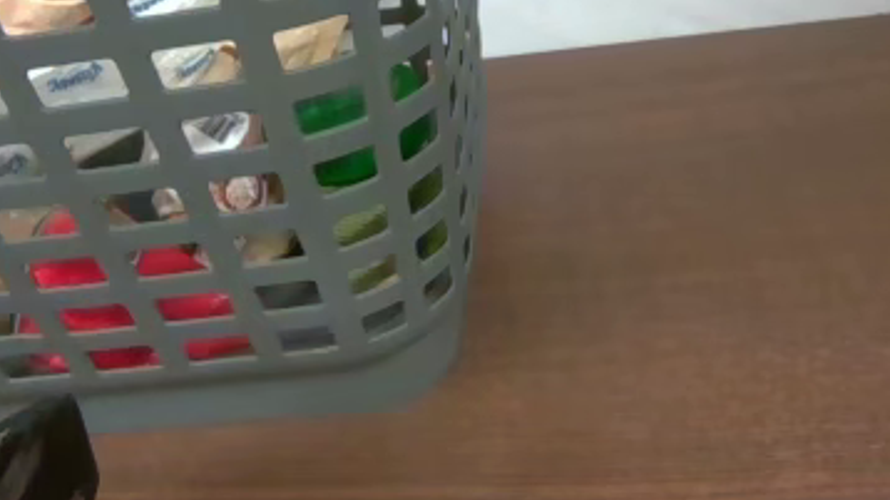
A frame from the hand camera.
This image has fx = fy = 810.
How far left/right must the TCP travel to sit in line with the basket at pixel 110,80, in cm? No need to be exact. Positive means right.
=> -12
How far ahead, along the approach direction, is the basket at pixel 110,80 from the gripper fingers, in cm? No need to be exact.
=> 15
